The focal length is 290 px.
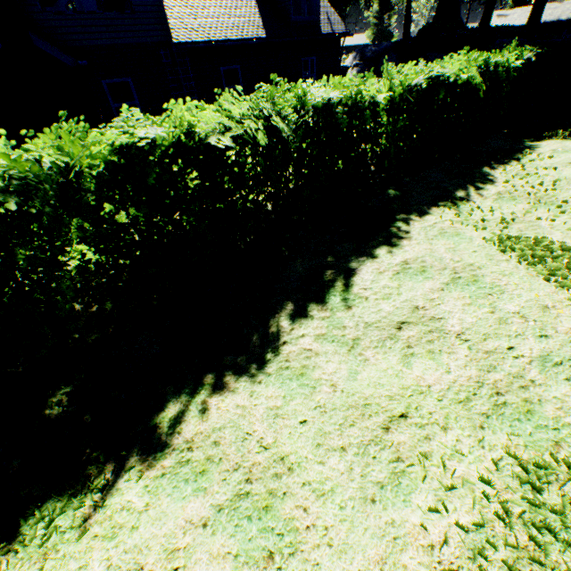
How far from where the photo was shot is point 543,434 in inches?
108

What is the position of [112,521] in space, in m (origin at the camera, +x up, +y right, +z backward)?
(-2.09, -1.53, -2.53)

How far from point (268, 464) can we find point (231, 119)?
4748 mm

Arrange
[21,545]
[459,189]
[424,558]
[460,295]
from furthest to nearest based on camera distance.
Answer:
[459,189]
[460,295]
[21,545]
[424,558]

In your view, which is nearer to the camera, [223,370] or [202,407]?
[202,407]

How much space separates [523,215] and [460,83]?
202 inches

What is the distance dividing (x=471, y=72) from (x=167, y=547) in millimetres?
10878

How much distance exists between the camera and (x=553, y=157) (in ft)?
26.4

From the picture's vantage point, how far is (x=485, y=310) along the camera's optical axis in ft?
12.6

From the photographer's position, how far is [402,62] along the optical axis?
24.5 meters

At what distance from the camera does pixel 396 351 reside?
368 cm

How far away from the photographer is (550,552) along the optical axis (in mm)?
2018

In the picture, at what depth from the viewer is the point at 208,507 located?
2512 mm

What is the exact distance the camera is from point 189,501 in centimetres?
257

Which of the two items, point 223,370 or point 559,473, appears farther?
point 223,370

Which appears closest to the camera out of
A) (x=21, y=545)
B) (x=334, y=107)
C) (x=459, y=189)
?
(x=21, y=545)

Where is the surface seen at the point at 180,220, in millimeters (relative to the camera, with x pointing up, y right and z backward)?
(997, -1616, -4402)

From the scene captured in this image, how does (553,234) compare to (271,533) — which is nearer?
(271,533)

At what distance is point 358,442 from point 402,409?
628 mm

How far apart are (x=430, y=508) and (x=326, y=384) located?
4.68 ft

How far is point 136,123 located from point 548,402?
562cm

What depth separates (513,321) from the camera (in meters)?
3.66

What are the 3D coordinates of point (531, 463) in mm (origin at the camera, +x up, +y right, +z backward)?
(-1616, 2231, -2592)
